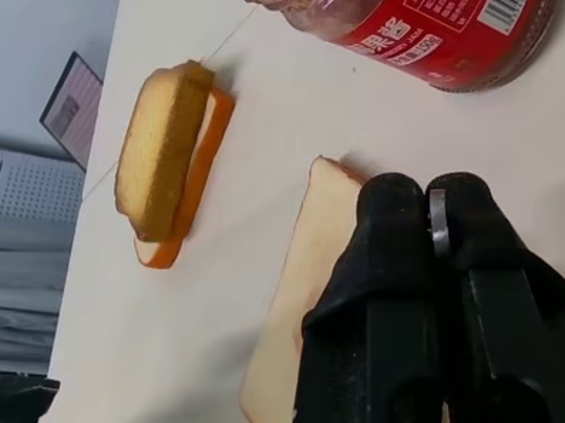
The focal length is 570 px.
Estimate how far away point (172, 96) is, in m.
0.355
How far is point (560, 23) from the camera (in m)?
0.163
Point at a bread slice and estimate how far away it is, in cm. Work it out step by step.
Pixel: (167, 116)
Edges: (135, 230), (182, 64)
Span in the image = √((182 - 135)² + (230 - 64)²) = 173 px
True span ≈ 10.9 cm
Distance from the camera = focal length × true span / span in the image = 570 × 10.9 / 173 = 35.9 cm
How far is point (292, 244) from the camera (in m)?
0.233
